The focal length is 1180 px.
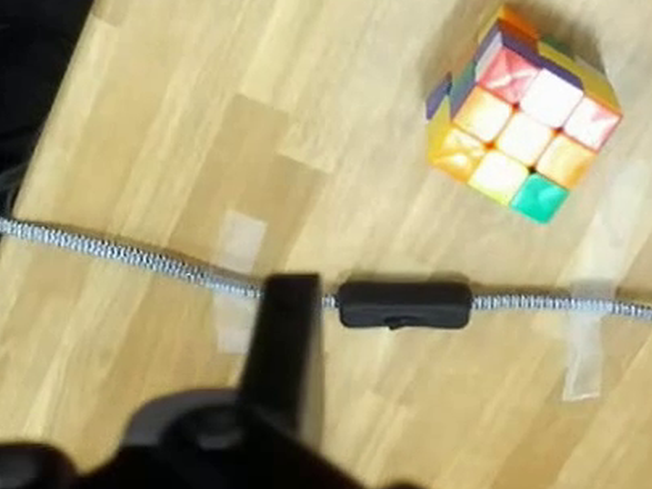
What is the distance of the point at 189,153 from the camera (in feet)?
1.715

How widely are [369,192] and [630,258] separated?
121mm

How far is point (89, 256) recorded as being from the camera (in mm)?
551

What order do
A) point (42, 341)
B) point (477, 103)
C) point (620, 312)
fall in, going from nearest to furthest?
1. point (477, 103)
2. point (620, 312)
3. point (42, 341)

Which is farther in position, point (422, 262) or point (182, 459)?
point (422, 262)

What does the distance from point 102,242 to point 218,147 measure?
71 millimetres

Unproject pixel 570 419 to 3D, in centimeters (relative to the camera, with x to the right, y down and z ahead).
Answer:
(11.8, 8.4, 56.7)

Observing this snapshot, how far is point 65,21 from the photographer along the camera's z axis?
1317mm

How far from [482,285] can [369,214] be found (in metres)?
0.062

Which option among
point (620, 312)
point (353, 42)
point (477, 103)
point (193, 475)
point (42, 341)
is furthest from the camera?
point (42, 341)

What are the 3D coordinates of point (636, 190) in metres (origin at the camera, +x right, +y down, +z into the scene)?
(0.137, -0.024, 0.510)

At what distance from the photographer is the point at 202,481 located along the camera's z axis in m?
0.111

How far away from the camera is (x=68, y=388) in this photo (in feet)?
1.915

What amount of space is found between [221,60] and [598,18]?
159mm

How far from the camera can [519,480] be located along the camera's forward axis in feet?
1.920

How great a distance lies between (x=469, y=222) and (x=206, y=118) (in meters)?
0.124

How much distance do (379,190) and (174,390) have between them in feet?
0.476

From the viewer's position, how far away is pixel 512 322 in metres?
0.545

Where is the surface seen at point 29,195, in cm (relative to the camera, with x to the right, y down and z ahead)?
(-13.1, -2.3, 54.2)

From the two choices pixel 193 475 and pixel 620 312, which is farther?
pixel 620 312

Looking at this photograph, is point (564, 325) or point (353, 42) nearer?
point (353, 42)

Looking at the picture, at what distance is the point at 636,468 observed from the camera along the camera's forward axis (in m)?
0.577

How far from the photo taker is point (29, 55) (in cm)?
133.5
